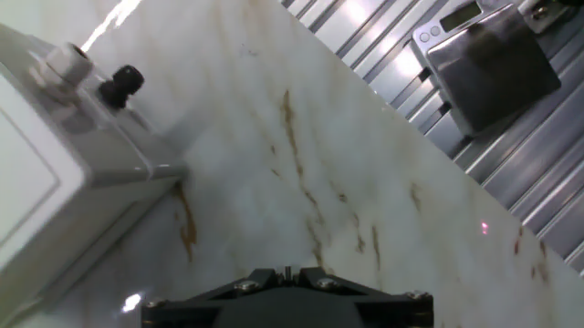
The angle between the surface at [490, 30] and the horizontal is 3 degrees.
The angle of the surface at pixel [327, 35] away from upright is 90 degrees.
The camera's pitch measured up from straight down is 2 degrees.
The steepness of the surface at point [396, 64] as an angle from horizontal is 1 degree.
